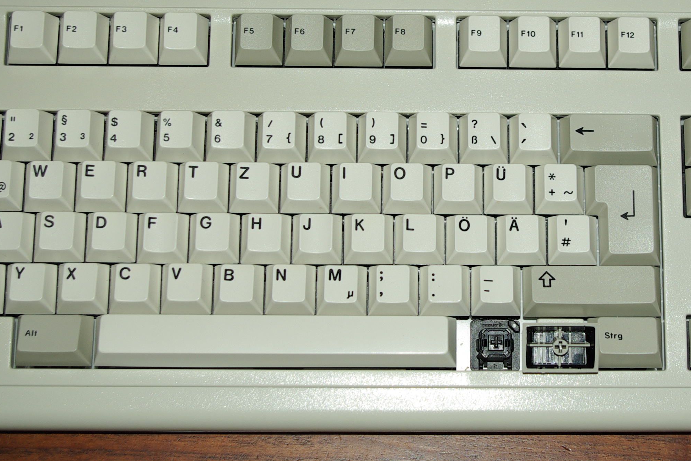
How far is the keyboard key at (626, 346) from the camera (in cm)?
57.6
